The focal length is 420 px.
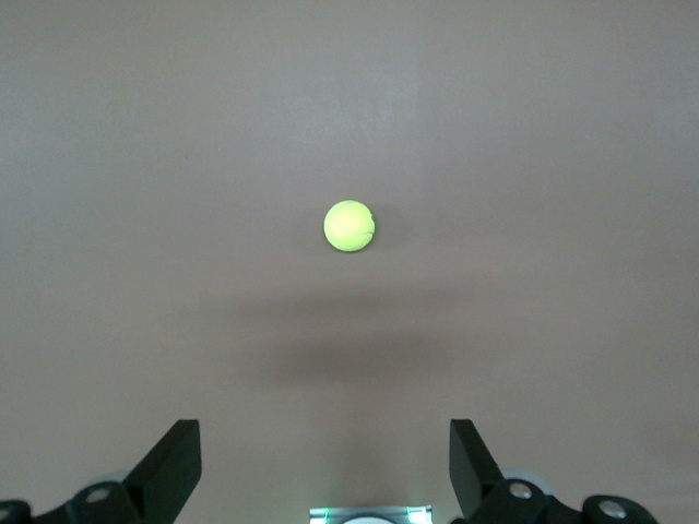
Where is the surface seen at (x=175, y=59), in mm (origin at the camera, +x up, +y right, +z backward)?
(267, -228, -540)

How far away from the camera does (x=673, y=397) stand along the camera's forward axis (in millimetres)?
620

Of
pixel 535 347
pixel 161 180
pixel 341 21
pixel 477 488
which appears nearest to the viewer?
pixel 477 488

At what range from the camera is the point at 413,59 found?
21.15 inches

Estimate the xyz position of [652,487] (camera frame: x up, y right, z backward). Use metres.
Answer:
(-0.341, 0.462, -0.648)

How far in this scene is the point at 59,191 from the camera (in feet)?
1.882

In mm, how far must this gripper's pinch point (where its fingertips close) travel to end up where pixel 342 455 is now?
531

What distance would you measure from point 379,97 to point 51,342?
58.3 cm

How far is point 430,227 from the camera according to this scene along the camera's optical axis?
578 mm

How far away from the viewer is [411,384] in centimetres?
62.1

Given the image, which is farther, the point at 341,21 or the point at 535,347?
the point at 535,347

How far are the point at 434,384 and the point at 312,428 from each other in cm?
19.3

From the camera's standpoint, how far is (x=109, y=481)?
0.362ft

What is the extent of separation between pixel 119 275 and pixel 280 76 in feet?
1.159

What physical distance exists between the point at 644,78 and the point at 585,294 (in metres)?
0.290

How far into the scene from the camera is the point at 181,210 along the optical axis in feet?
1.892

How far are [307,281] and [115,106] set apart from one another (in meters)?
0.342

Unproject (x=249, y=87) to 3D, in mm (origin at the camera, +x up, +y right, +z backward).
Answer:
(232, -134, -546)

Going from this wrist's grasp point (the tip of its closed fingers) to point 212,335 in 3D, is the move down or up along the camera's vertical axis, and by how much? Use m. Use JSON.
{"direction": "down", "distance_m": 0.037}

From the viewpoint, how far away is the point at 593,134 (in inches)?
21.75

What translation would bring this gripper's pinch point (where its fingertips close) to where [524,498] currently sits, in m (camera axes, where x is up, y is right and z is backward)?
(0.007, 0.051, 0.064)

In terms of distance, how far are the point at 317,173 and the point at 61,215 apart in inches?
14.15

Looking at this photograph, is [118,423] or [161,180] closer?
[161,180]

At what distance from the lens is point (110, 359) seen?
0.619 meters

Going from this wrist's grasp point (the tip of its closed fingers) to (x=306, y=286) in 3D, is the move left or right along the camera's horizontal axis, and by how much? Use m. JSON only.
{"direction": "left", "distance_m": 0.055}

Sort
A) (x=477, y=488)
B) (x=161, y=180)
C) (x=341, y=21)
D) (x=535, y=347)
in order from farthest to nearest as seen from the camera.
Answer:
(x=535, y=347) → (x=161, y=180) → (x=341, y=21) → (x=477, y=488)

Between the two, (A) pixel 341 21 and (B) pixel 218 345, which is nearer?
(A) pixel 341 21
